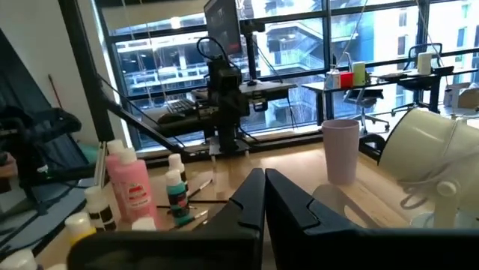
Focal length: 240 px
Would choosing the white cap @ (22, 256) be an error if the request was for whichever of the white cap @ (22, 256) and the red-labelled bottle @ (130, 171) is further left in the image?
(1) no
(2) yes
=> (1)
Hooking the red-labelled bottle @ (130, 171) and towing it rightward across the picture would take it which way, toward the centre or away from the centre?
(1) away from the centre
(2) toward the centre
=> (2)
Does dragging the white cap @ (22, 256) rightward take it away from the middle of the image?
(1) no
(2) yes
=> (1)
